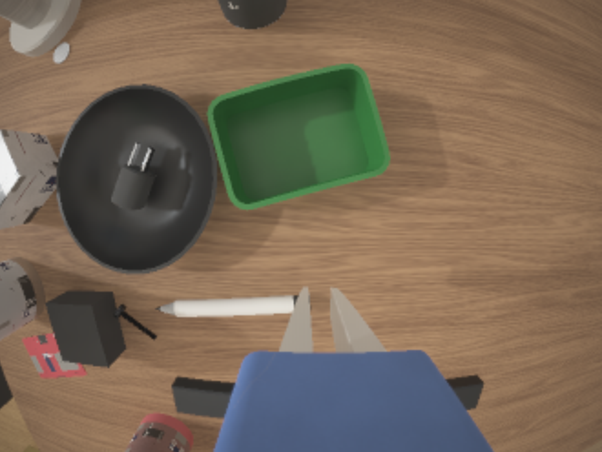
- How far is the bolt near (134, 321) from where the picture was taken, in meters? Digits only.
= 0.243
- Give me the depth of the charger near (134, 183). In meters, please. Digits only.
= 0.203
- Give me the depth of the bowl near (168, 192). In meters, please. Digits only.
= 0.234
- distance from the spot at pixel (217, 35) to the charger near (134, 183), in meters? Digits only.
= 0.135
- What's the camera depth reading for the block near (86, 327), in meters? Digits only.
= 0.214
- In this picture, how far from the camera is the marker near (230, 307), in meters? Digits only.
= 0.238
